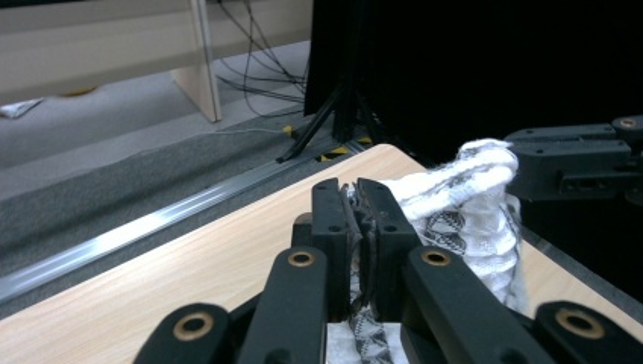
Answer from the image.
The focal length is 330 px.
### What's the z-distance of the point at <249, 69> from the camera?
2.08 meters

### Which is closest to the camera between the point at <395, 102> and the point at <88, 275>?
the point at <88, 275>

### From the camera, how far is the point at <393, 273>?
0.08 meters

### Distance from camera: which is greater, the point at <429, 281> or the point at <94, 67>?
the point at <94, 67>

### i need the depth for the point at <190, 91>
1.77 meters

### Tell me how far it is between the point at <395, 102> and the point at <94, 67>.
1.16 meters

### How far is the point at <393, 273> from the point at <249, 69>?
2.19 meters

